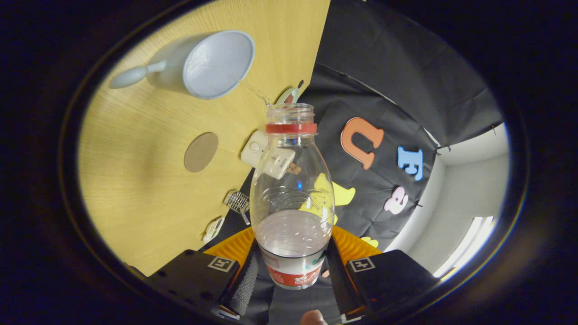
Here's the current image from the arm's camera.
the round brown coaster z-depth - 30.1 cm
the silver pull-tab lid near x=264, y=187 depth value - silver pull-tab lid not found
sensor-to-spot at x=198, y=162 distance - 30.8 cm
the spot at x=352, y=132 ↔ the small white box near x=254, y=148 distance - 67.8 cm
